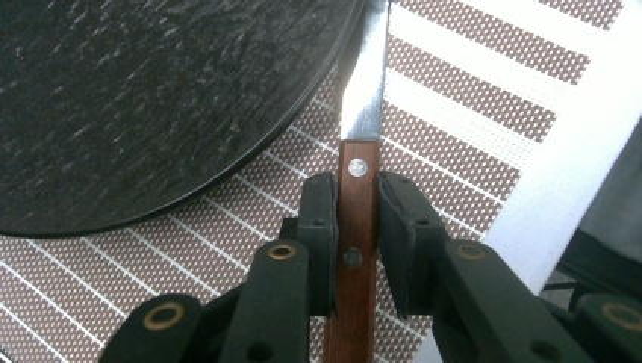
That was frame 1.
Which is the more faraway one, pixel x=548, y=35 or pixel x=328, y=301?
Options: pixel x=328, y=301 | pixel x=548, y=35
pixel x=548, y=35
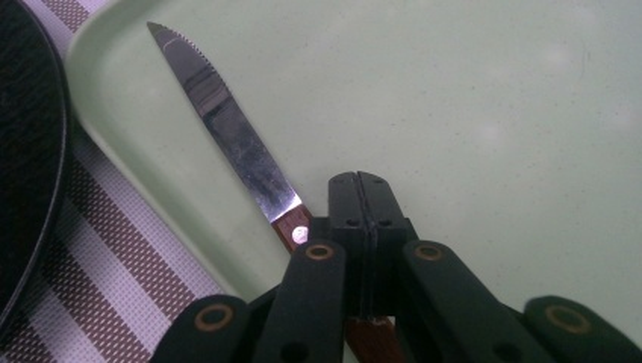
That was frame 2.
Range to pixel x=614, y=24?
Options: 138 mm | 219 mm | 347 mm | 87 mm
138 mm
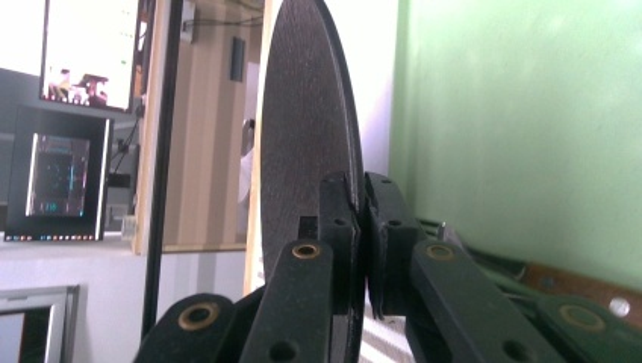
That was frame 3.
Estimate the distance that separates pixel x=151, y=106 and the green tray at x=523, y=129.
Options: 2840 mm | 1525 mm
1525 mm
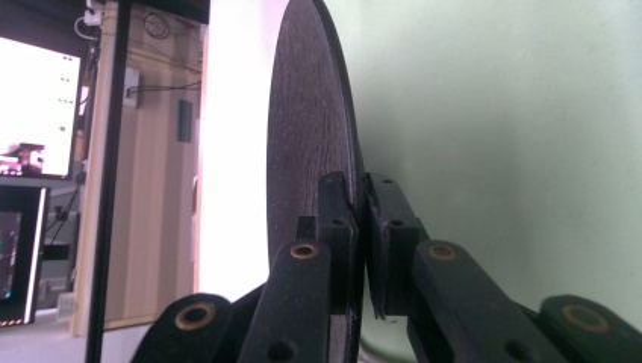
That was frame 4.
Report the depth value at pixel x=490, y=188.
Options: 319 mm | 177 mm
177 mm
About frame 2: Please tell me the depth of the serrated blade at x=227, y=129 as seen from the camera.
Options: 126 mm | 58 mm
126 mm
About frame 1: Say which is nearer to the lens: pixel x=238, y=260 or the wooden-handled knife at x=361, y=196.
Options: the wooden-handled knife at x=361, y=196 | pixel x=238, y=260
the wooden-handled knife at x=361, y=196
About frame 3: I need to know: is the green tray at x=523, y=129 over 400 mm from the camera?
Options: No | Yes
No
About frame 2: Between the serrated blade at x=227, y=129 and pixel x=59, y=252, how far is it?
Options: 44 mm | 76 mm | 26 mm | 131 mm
76 mm
